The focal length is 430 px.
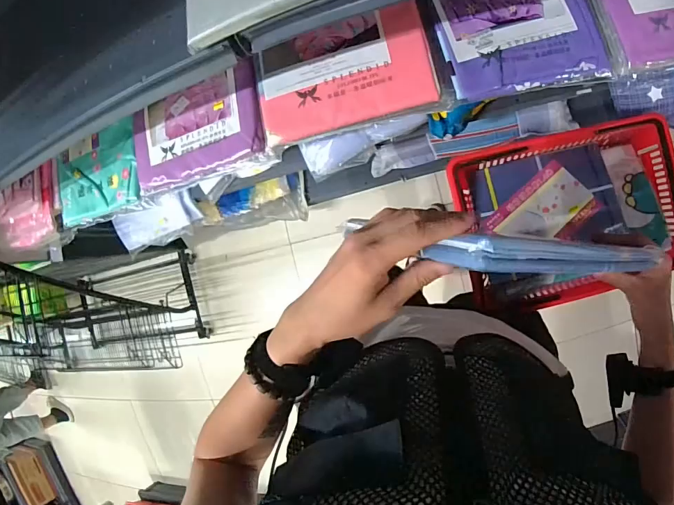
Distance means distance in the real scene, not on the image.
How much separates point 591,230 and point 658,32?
39.6 cm

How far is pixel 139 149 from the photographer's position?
0.76m

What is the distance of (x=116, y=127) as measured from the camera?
2.541ft

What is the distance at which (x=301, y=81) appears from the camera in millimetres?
621

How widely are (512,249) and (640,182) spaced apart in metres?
0.68

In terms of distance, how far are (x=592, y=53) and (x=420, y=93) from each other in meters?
0.29

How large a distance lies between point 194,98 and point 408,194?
914 mm

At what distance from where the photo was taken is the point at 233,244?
5.623 feet

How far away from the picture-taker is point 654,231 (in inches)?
26.80

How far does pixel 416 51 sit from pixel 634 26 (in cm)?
35.1

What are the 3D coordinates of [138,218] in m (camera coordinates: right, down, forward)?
(-0.626, -0.087, 1.235)

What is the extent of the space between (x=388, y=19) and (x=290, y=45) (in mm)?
163

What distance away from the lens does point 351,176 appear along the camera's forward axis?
1408 mm

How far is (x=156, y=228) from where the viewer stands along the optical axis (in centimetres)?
121.9

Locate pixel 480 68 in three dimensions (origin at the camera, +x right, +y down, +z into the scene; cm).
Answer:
(20.8, -27.1, 56.3)

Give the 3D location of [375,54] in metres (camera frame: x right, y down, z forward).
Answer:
(0.051, -0.295, 0.590)

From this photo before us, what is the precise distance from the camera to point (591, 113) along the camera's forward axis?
122.1 cm

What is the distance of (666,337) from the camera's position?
0.39 meters
